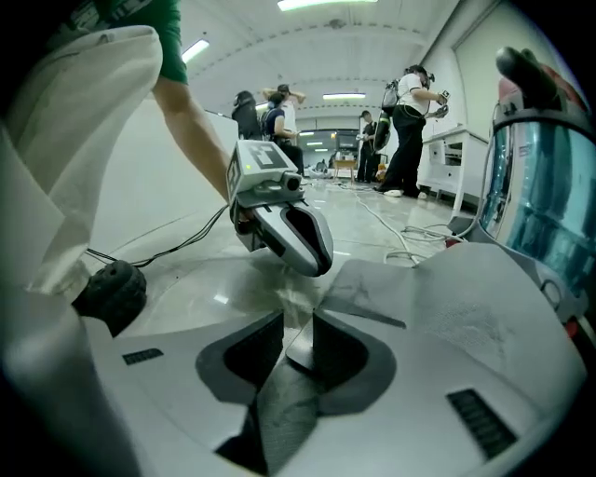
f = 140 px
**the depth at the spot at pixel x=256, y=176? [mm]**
158 millimeters

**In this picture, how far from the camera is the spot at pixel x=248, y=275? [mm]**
223 millimeters

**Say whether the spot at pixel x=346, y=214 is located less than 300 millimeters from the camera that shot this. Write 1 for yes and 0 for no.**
0

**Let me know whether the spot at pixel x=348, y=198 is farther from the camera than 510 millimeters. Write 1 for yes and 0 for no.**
1

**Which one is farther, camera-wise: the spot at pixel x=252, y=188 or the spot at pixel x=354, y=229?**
the spot at pixel x=354, y=229

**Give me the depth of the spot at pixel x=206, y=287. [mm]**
194 millimeters

